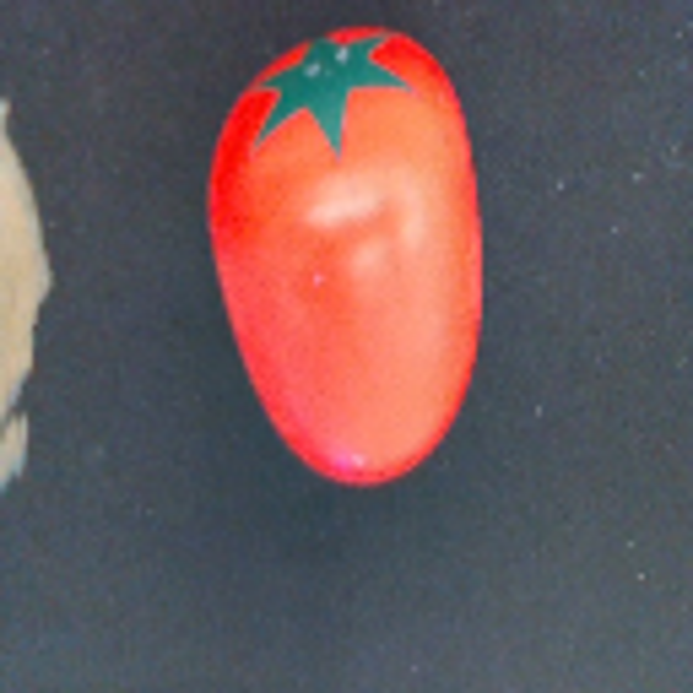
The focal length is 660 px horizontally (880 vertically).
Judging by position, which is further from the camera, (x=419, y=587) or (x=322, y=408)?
(x=419, y=587)

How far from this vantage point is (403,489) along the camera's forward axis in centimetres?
18.3

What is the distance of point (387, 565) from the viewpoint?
7.64 inches

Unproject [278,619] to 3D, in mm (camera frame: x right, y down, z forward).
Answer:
(-21, 61, 203)

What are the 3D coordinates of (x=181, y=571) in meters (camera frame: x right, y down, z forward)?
(-0.048, 0.048, 0.195)

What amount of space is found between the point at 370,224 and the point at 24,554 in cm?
14.5

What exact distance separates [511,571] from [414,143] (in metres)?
0.122

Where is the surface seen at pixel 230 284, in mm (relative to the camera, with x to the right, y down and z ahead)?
(-20, -9, 116)

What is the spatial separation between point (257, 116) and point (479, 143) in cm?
5.6

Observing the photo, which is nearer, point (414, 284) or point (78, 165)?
point (414, 284)

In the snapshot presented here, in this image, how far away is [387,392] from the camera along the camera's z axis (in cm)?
11.3

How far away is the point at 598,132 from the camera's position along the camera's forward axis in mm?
145

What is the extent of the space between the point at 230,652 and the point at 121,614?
0.034 metres

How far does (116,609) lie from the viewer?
7.93 inches

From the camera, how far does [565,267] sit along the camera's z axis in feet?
0.516

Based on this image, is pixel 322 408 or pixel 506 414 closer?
pixel 322 408

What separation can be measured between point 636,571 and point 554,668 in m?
0.037

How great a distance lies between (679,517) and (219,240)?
0.145 m

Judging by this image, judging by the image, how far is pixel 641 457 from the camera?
17.8 centimetres

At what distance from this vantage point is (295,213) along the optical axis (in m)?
0.105

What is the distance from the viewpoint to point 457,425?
0.175 meters
